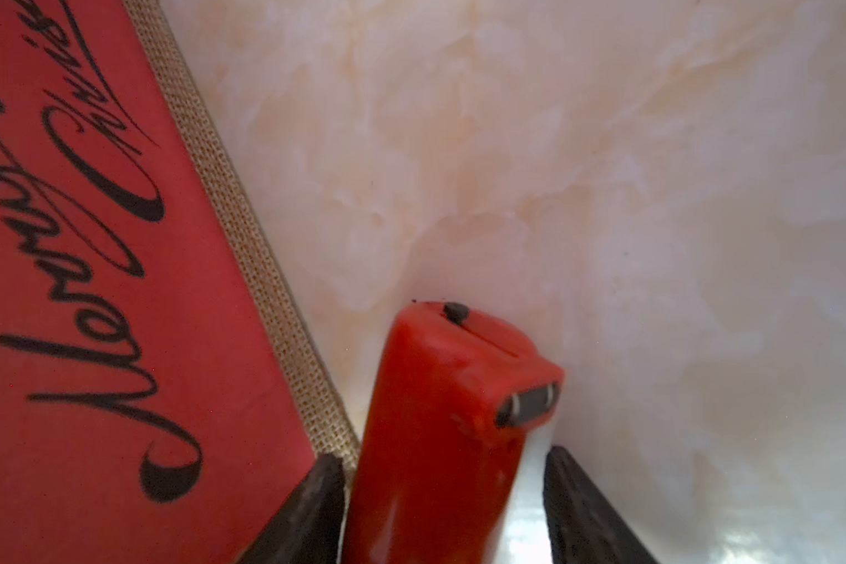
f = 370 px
(1) my fingertips and the small red flashlight: how far apart?
a) 0.276 m
b) 0.030 m
c) 0.131 m
d) 0.063 m
Solution: b
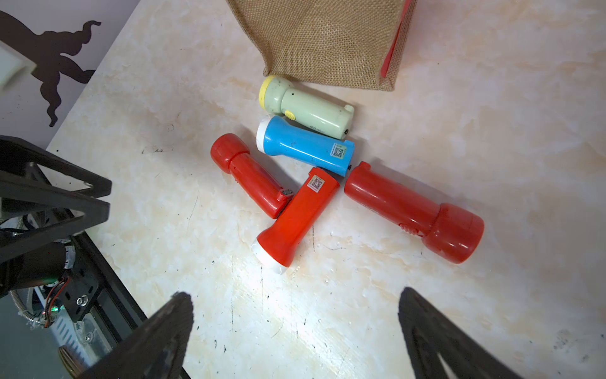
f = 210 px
(2) my fingertips and the pale green flashlight: how far apart?
a) 0.136 m
b) 0.087 m
c) 0.212 m
d) 0.056 m
Solution: c
